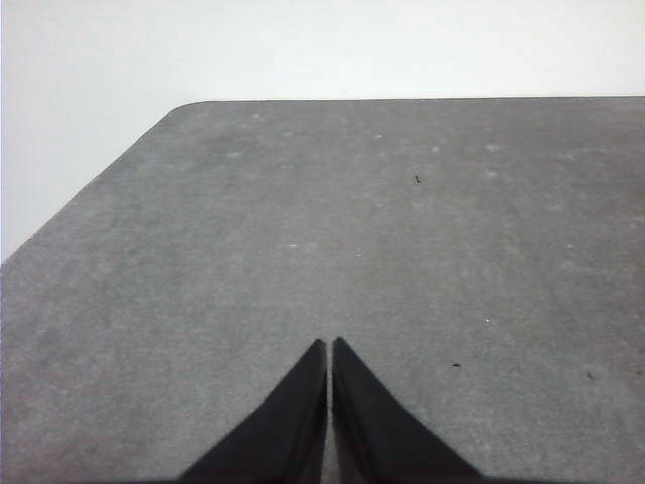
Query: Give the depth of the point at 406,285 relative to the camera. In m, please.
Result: Approximately 0.327m.
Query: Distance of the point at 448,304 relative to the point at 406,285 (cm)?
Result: Close to 3.3cm.
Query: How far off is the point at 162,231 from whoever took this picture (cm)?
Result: 39.4cm or so.
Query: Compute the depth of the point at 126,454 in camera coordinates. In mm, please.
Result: Maybe 225mm.
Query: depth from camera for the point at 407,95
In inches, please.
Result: Estimated at 27.0in.
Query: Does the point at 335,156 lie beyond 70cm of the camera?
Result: no
